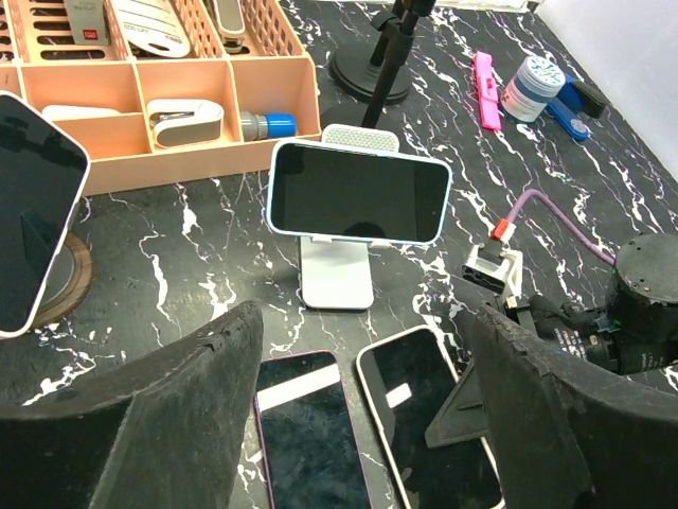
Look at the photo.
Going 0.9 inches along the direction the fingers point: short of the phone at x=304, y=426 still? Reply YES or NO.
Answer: YES
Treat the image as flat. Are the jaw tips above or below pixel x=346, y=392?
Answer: above
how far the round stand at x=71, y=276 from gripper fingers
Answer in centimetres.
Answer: about 31.1 centimetres
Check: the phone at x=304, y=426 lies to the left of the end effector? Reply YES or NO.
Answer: YES
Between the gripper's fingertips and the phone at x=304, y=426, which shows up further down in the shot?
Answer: the phone at x=304, y=426
